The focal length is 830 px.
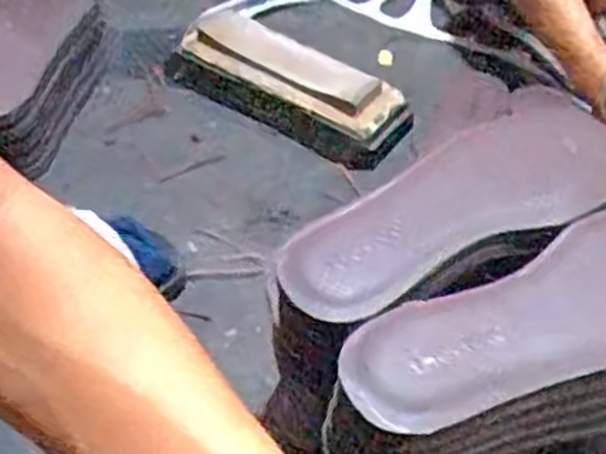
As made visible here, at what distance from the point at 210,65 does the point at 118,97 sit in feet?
0.343

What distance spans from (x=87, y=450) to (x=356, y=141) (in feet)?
1.773

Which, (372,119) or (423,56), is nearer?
(372,119)

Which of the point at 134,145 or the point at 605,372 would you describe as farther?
the point at 134,145

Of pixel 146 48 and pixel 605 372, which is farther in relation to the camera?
pixel 146 48

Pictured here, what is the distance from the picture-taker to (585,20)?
32.78 inches

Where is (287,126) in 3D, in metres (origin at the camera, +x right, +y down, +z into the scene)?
(-0.016, -0.104, 0.868)

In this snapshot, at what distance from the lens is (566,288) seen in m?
0.432

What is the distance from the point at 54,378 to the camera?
334 mm

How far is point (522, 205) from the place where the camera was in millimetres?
474

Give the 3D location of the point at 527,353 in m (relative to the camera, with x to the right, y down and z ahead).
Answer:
(0.111, 0.063, 0.403)

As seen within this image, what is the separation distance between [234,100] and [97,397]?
1.946 ft

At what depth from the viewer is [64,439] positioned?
339 mm

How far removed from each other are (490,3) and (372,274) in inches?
26.12

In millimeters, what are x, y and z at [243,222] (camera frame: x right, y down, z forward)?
(-54, -5, 785)

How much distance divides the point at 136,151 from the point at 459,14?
1.534 feet

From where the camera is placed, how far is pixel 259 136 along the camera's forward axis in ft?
2.863

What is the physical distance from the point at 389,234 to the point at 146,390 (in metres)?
0.172

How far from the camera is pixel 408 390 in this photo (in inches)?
15.40

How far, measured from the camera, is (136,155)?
2.786 feet

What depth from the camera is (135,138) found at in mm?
871

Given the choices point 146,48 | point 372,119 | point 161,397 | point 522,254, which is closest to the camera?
point 161,397

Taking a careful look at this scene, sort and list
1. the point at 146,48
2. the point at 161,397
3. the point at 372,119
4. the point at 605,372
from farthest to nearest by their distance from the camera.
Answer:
the point at 146,48 → the point at 372,119 → the point at 605,372 → the point at 161,397
